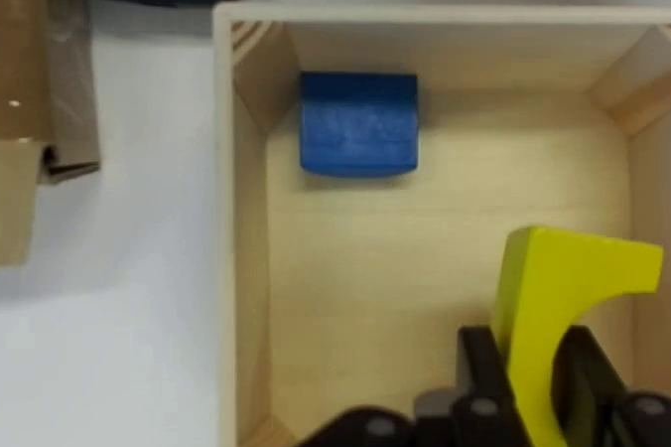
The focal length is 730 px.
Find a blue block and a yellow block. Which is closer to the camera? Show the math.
Blue block: at (359, 125), depth: about 22.1 cm
Yellow block: at (538, 318), depth: about 16.0 cm
Comparison: 16.0 < 22.1
Answer: yellow block
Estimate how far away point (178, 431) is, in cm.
26.0
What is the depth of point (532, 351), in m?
0.16
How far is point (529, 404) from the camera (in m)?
0.16
